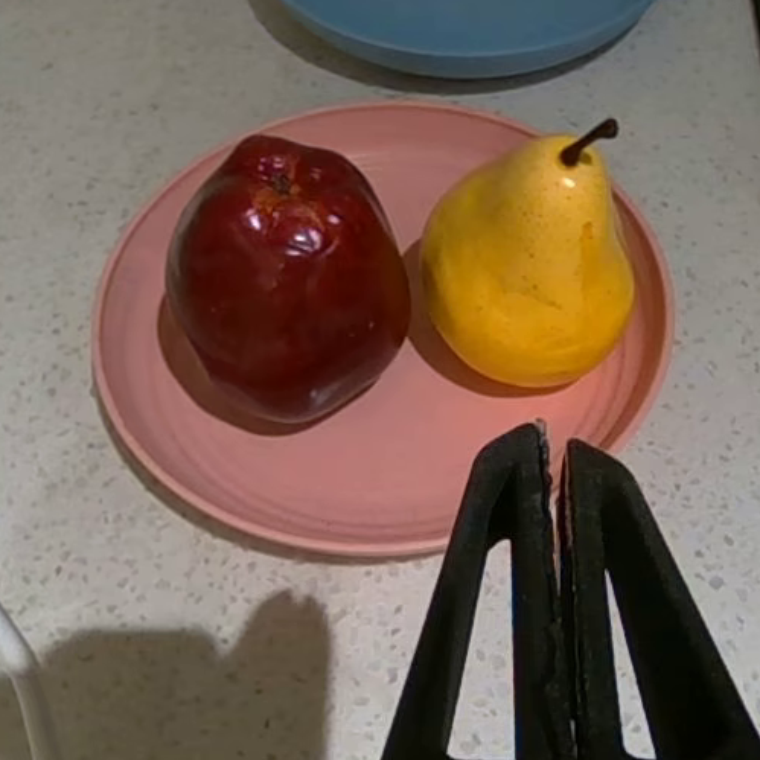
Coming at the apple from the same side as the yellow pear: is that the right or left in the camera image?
right
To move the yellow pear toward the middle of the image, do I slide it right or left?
left
